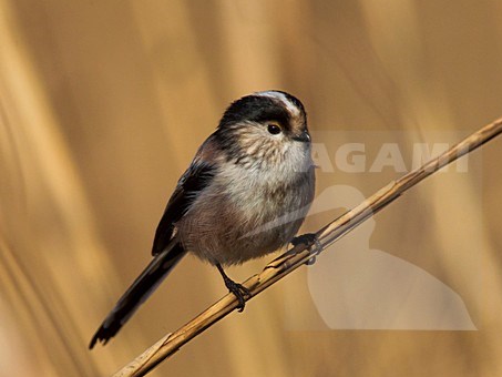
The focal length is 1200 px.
Give me the range from the camera to the bird @ x=232, y=199. No need to be exact. Tell me briefly.
Estimated at 0.45 m.

what depth is the surface at x=280, y=159 at
No need to be exact. Tell me briefly.
About 0.43 m.

what is distance of the surface at x=38, y=247 to the camera
No need to be exact. Tell me briefly.
Its depth is about 0.42 m.

